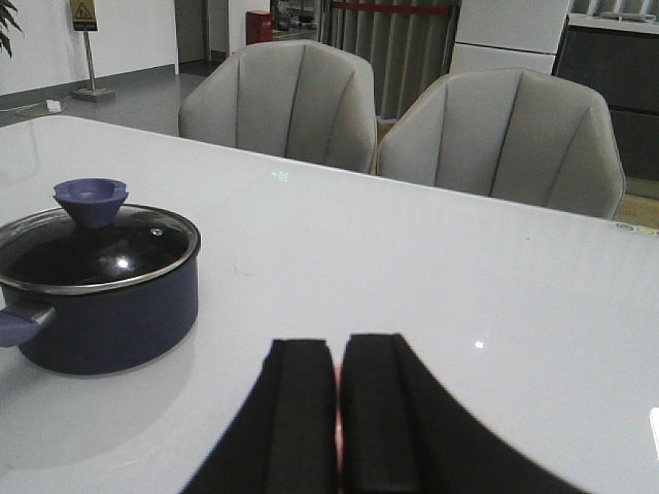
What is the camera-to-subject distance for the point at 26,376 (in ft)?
1.38

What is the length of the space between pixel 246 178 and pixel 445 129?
448 millimetres

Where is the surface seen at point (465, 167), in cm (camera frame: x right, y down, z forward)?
(27.7, -14.5, 105.6)

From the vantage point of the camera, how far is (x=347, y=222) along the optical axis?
2.329 ft

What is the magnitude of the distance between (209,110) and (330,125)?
10.82 inches

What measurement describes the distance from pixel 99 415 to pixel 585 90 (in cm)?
96.8

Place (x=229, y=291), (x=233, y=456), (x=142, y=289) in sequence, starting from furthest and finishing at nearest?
(x=229, y=291)
(x=142, y=289)
(x=233, y=456)

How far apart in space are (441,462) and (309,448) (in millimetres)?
20

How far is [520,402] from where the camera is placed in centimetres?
42.5

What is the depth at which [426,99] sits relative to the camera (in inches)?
40.94

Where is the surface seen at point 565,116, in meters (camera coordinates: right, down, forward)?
(0.439, -0.226, 0.960)

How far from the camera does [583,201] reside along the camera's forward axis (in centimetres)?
91.3

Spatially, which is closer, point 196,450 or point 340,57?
point 196,450

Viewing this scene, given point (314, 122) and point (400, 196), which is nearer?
point (400, 196)

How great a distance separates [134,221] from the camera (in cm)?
46.9

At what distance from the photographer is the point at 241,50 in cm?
116.8

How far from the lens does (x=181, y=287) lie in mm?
435

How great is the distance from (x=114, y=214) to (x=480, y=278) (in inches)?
15.85

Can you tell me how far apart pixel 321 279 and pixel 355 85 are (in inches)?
24.92

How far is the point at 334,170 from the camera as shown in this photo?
89.6 cm

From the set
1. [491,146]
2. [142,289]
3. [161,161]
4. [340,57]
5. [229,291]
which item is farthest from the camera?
[340,57]

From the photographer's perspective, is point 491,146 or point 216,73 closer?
point 491,146

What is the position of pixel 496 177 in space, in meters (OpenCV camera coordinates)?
(0.339, -0.123, 1.049)
